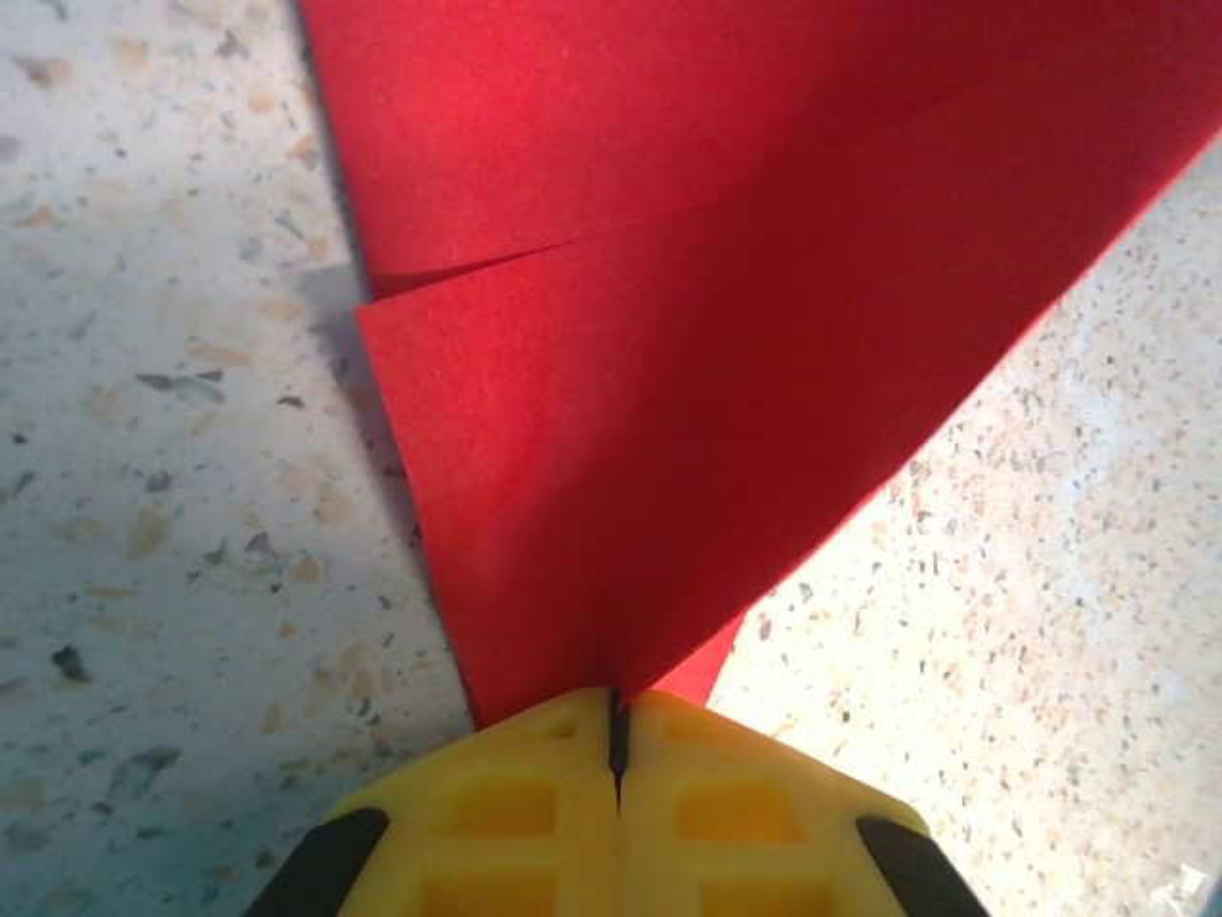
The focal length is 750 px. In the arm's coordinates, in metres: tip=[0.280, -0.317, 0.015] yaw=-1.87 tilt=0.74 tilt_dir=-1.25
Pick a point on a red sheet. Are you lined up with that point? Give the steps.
Red sheet: at (778, 220)
Where the gripper would land if lowered vertically: (602, 719)
Error right in the image: about 0.013 m
Error up in the image: about 0.062 m
Image right, in the arm's axes = (cos(yaw), sin(yaw)) = (cos(-1.87), sin(-1.87)) = (-0.295, -0.956)
Image up, in the arm's axes = (-sin(yaw), cos(yaw)) = (0.956, -0.295)
Move = error right * image right + error up * image up = 0.013 * (-0.295, -0.956) + 0.062 * (0.956, -0.295) = (0.055, -0.031) m
Goal = tip + move = (0.280, -0.317) + (0.055, -0.031) = (0.335, -0.348) m
Length of the move = sqrt(0.055^2 + (-0.031)^2) = 0.063 m
Lined up (within 0.02 m)? 0.063 >= 0.02, so no
